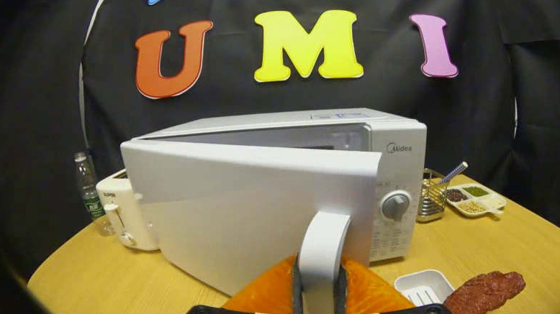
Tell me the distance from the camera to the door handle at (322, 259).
Approx. 4.5 inches

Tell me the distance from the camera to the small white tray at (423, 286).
Approx. 8.1 inches

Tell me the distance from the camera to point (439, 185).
Approx. 13.7 inches

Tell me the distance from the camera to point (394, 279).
Approx. 9.6 inches

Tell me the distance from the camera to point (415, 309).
Approx. 2.5 inches

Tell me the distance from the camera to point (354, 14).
Approx. 23.9 inches

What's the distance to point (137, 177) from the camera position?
Approx. 10.0 inches

